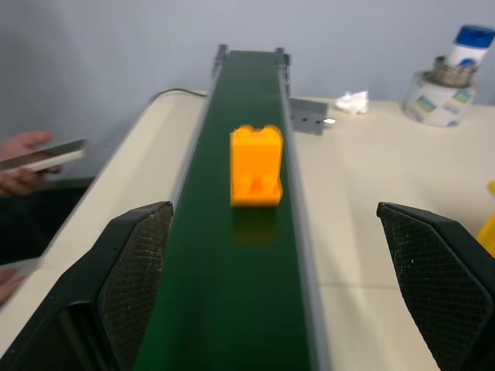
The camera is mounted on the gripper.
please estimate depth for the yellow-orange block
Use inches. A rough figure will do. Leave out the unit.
7
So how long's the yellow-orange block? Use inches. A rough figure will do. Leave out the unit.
2
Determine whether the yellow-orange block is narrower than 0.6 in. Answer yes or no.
No.
